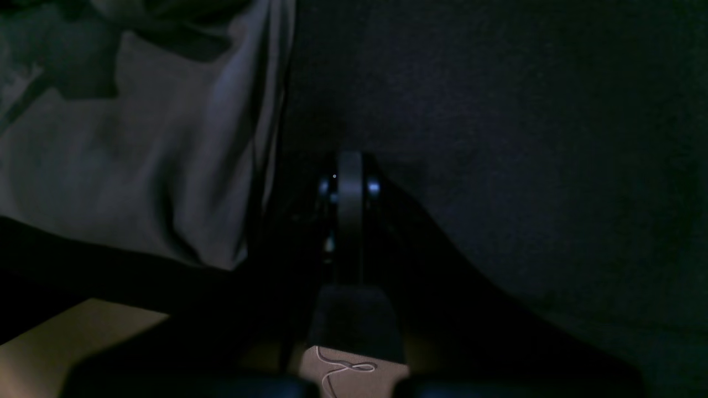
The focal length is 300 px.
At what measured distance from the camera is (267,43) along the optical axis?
134 millimetres

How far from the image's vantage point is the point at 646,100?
0.398ft

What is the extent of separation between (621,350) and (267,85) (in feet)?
0.72

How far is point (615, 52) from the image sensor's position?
0.12 m

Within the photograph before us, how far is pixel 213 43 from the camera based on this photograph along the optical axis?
0.451 ft

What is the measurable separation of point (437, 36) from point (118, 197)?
177 millimetres

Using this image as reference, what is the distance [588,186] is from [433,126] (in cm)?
7.4

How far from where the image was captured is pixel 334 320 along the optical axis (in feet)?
0.58

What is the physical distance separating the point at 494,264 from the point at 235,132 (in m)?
0.14

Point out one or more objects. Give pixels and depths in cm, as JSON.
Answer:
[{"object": "T-shirt", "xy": [139, 155], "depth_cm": 15.5}]

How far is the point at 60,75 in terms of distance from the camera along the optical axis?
150mm

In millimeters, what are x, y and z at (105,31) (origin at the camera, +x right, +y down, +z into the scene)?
(-117, -79, 141)

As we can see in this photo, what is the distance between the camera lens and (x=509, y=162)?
0.452 feet

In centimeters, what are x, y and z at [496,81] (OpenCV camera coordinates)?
(6.0, -5.0, 12.9)

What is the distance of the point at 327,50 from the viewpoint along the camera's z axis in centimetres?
13.8
